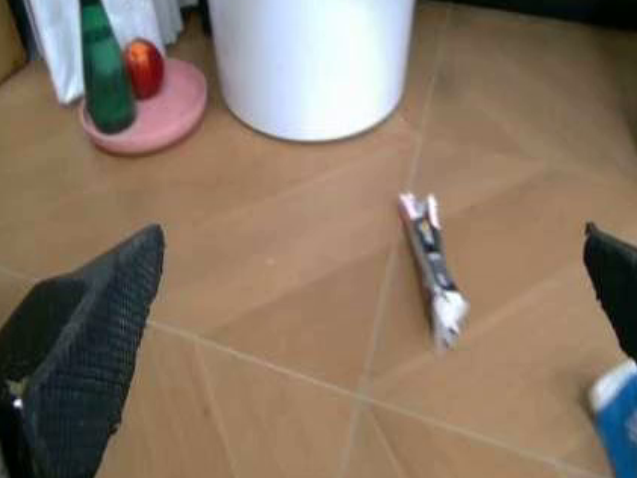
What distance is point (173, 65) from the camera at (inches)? roughly 35.5 inches
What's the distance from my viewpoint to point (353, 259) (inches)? roughly 25.4 inches
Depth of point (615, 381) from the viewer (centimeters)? roughly 47.9 centimeters
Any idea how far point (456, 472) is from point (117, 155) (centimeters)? roughly 62.0 centimeters
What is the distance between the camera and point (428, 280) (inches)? roughly 22.7 inches
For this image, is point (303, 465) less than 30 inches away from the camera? yep
